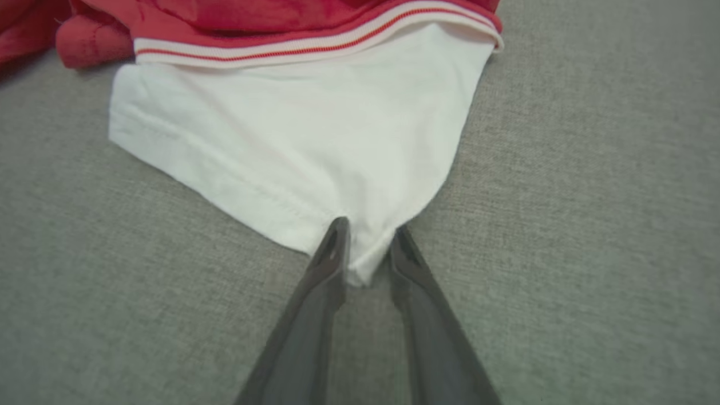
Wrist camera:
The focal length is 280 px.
**Depth reading at pixel (265,131)? Report lengths in meters. Answer in JSON.**
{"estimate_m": 0.112}

**For this image, is the camera closer to the white sleeve at (300,135) or not, when compared with pixel (363,319)? Answer in JSON.**
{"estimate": false}

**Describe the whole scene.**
A red and white piece of fabric, which looks like a garment, lies on a plain grey surface. Two dark gripper fingers reach in from the bottom of the view, with their tips at the corner of the white part. A white band with a red line runs along the edge of the red part.

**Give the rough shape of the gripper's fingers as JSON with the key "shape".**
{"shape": "long and narrow"}

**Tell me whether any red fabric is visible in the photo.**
Yes, there is red fabric.

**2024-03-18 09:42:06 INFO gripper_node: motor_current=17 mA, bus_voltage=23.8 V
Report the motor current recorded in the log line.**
17 mA

